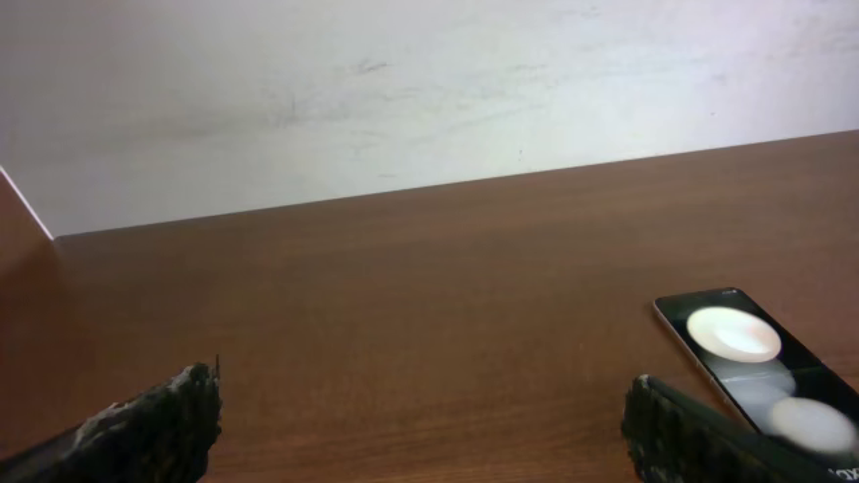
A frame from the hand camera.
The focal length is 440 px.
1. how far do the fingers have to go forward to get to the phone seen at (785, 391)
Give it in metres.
0.134 metres
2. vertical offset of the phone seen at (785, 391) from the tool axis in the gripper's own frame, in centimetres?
13.3 centimetres down
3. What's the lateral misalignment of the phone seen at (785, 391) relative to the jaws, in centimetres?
22.6 centimetres right
